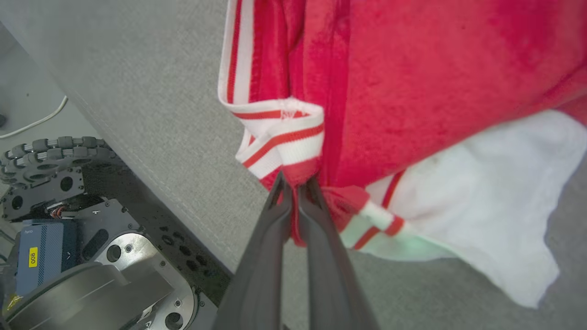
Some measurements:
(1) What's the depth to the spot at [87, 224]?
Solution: 0.377 metres
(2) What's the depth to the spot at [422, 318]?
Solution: 0.129 metres
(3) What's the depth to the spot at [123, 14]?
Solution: 0.163 metres
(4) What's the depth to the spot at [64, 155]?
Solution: 0.351 metres
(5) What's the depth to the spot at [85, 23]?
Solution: 0.168 metres
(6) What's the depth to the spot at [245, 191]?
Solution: 0.146 metres
